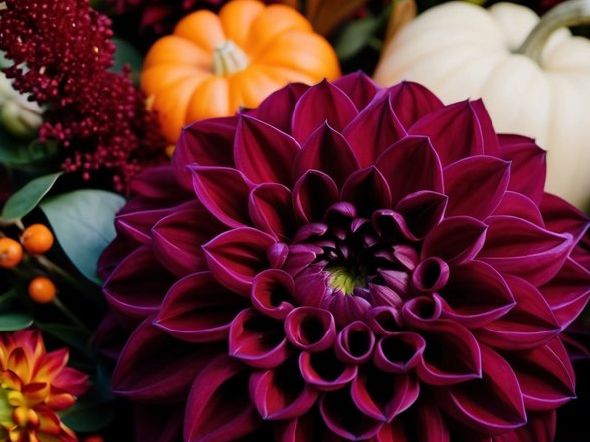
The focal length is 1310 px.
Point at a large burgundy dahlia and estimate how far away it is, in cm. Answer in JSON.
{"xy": [347, 306], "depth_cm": 40.4}
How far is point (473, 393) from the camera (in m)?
0.40
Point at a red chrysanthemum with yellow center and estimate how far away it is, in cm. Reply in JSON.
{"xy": [16, 410], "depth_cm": 43.0}
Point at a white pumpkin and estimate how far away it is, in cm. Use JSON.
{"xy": [526, 81], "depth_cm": 48.1}
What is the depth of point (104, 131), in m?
0.46
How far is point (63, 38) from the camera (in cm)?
43.1
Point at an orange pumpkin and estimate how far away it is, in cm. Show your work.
Location: (231, 63)
Endpoints: (141, 89), (323, 38)
Apparent size = √((323 - 141)² + (89 - 38)²) = 189 px
Actual size ≈ 7.2 cm
Distance from the camera = focal length · actual size / apparent size = 1310 · 7.2 / 189 = 49.9 cm
